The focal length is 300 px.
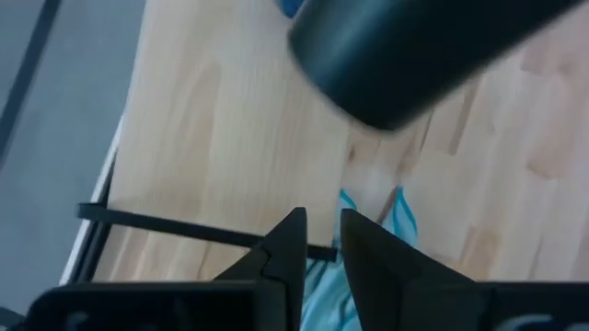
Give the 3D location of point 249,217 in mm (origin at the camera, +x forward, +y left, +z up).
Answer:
(256, 41, -42)

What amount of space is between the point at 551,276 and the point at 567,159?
0.151 m

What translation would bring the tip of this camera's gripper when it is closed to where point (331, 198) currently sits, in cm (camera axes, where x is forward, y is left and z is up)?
(14.3, -1.9, -0.6)

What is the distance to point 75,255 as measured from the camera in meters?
0.422

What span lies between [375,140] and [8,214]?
1745 mm

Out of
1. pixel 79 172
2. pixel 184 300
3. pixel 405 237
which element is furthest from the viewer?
pixel 79 172

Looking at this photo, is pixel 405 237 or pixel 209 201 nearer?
pixel 209 201

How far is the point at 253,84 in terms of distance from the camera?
263 millimetres

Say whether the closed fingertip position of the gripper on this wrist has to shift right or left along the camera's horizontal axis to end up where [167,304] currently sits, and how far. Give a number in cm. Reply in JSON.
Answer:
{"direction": "left", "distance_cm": 2.5}

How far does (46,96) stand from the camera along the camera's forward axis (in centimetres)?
138.2

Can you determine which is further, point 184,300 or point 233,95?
point 233,95

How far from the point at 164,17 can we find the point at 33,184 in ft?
5.084

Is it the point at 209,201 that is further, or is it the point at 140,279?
the point at 140,279

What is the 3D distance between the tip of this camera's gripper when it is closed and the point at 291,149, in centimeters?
15.2

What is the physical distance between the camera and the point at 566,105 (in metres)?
0.386

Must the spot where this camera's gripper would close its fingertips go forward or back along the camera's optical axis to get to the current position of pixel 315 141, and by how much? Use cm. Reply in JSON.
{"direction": "forward", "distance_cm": 14.7}

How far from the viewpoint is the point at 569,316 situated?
36mm

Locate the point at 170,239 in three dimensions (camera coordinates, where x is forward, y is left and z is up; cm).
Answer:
(42.1, 18.0, -10.1)

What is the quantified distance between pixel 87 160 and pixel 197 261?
123.5 centimetres

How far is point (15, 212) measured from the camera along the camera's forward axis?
53.40 inches

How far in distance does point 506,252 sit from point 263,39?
391 mm

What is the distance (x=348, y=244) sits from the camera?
0.089 meters

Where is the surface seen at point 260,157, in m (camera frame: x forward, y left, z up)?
(0.258, 0.031, 0.009)

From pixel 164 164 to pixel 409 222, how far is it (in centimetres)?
29.9

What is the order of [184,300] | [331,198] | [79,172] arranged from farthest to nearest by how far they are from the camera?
[79,172], [331,198], [184,300]

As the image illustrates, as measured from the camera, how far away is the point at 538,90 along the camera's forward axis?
390 millimetres

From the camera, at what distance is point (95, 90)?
4.470ft
